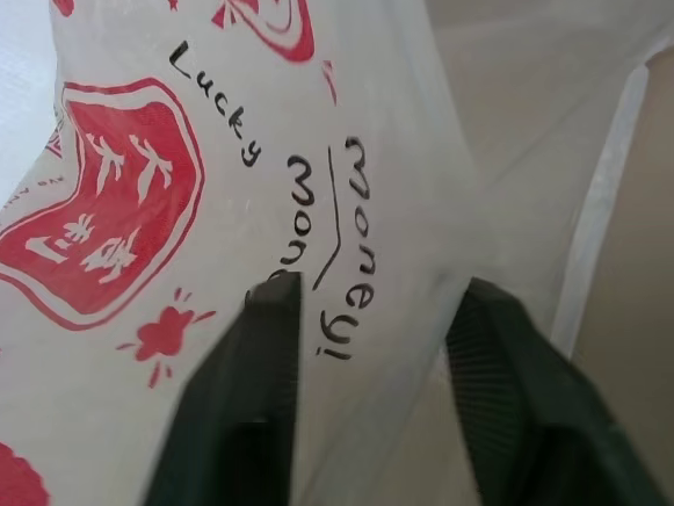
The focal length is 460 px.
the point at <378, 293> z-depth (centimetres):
9.8
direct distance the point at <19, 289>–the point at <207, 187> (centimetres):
7.2
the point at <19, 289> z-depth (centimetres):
14.5
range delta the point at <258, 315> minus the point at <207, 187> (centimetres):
-6.3
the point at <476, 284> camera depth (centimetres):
8.6
